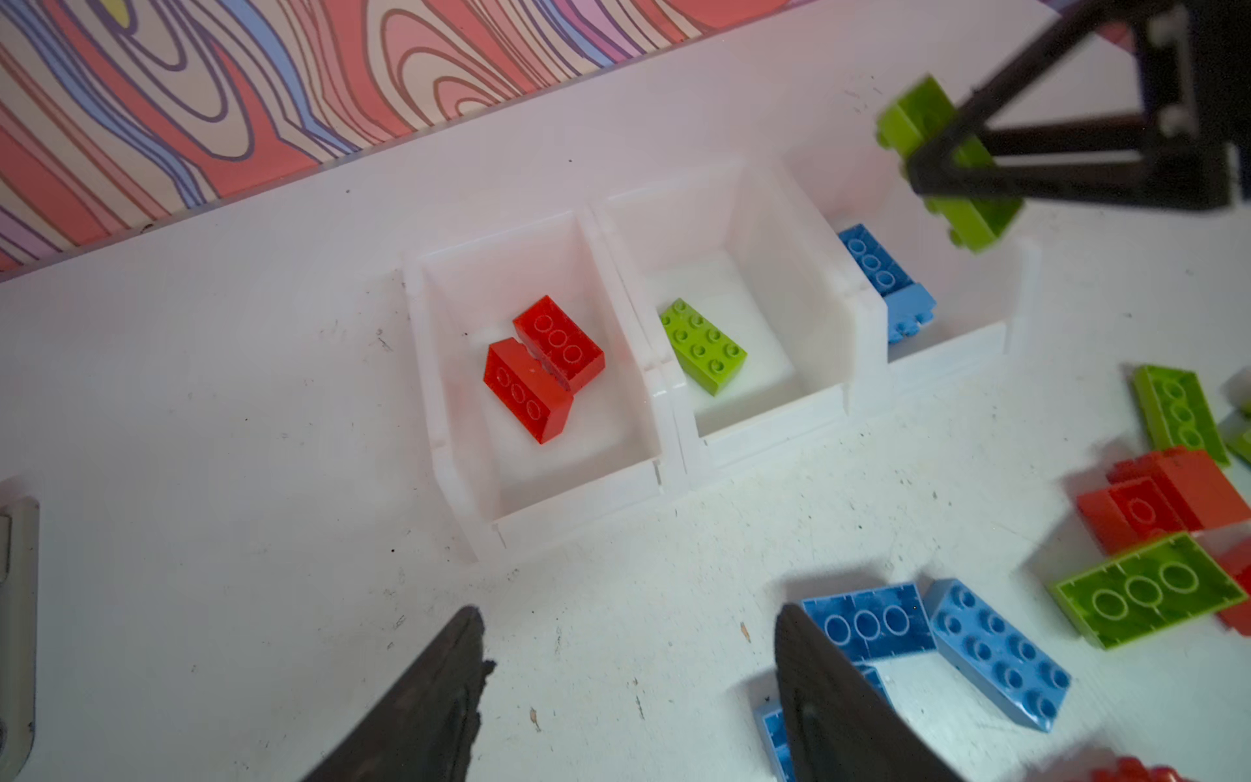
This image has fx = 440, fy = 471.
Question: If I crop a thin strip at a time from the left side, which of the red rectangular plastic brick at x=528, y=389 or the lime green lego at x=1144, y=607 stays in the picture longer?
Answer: the lime green lego

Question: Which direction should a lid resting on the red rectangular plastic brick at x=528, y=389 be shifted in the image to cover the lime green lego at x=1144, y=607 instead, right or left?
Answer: right

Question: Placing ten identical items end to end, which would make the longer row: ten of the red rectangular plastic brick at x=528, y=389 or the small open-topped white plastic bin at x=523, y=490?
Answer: the small open-topped white plastic bin

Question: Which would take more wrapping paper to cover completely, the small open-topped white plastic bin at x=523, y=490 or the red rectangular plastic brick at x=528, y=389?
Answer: the small open-topped white plastic bin

